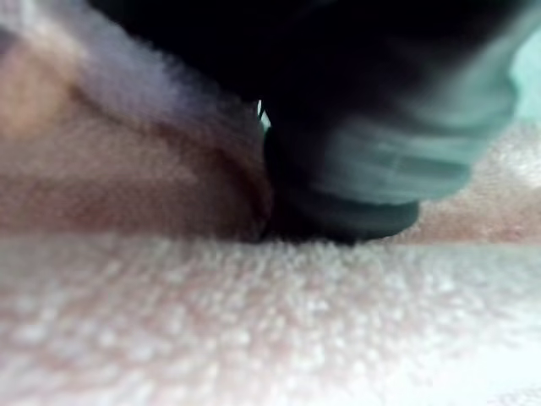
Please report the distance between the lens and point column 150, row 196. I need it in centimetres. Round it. It's about 8 cm away.
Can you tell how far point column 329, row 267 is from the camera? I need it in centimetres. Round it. About 7 cm.
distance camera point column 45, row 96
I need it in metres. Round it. Somewhere near 0.09 m.
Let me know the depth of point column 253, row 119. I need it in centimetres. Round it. It's 9 cm away.
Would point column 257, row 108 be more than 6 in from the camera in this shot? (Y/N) N
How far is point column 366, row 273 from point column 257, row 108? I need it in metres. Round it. Close to 0.06 m.
